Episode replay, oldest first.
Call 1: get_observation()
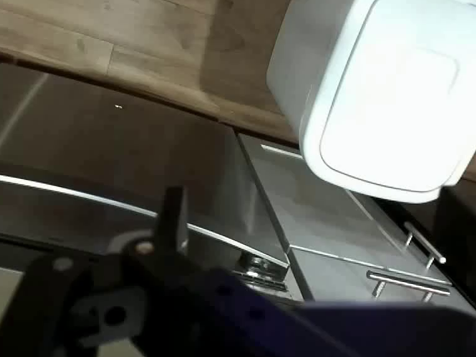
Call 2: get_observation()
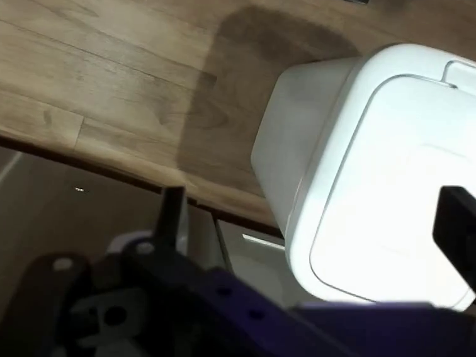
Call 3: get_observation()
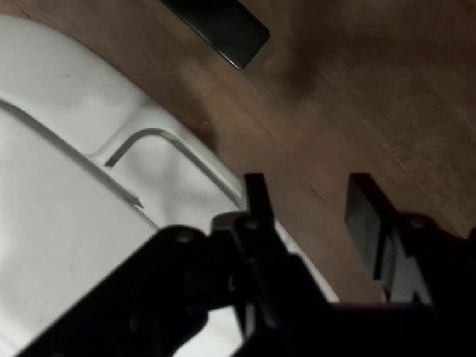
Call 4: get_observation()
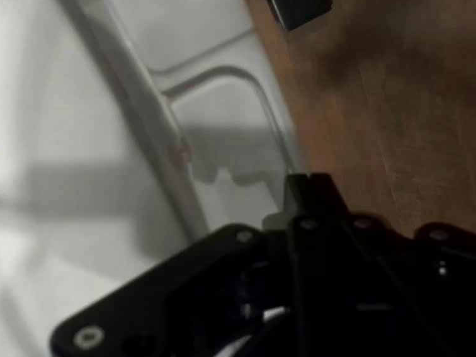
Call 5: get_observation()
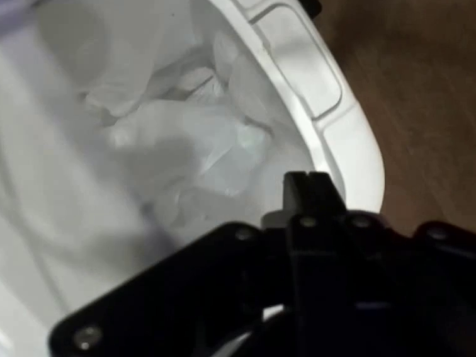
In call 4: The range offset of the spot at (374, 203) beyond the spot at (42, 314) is 71.9 centimetres.
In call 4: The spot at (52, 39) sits 14.1 centimetres from the camera.
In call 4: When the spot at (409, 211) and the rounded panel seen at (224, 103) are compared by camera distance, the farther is the spot at (409, 211).
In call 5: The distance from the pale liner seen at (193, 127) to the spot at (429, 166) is 85.0 centimetres.
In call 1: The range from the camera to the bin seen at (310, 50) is 89.9 centimetres.
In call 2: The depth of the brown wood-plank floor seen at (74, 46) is 109.5 centimetres.
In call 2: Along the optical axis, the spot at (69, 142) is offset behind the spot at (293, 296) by 28.5 centimetres.
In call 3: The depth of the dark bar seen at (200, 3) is 72.4 centimetres.
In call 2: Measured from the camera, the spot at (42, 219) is 72.5 centimetres away.
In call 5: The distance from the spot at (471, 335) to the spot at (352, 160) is 29.3 centimetres.
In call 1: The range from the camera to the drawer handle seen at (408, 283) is 80.3 centimetres.
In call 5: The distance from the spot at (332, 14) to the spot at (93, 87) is 74.3 centimetres.
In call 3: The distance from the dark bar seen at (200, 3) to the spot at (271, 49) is 16.8 centimetres.
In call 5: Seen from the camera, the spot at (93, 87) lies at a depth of 31.5 centimetres.
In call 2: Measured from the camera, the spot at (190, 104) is 117.1 centimetres away.
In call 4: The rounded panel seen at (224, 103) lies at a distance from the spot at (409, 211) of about 82.0 centimetres.
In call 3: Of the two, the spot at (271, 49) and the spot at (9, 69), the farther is the spot at (271, 49).
